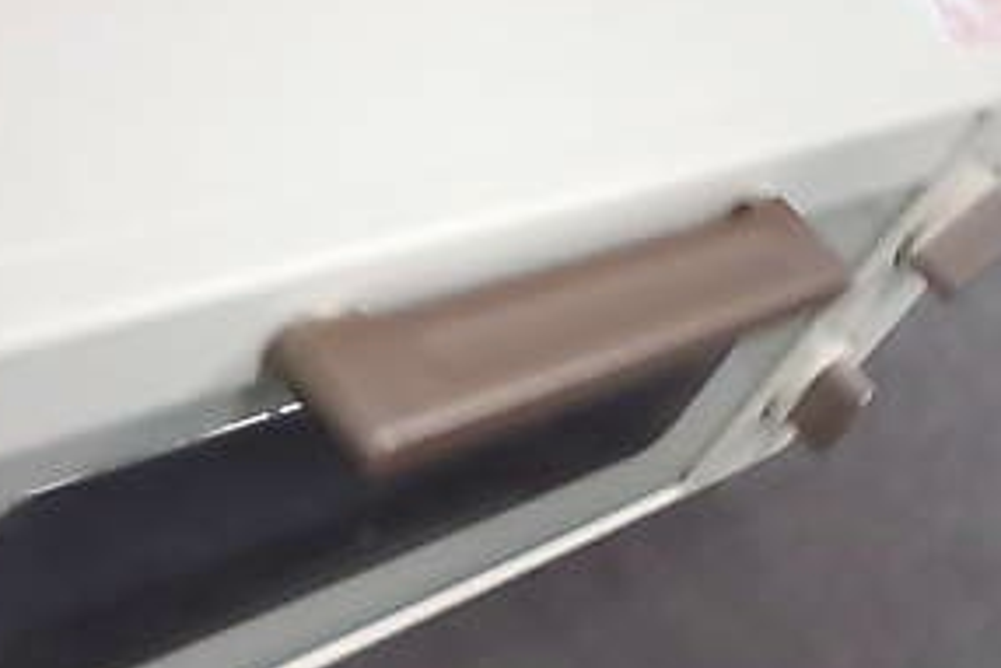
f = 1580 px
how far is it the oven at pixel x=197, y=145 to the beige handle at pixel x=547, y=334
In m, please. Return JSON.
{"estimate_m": 0.067}

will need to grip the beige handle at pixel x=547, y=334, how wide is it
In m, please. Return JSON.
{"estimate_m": 0.026}

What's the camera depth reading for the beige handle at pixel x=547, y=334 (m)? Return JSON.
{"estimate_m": 0.280}

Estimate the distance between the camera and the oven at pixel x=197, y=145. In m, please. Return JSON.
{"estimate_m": 0.248}

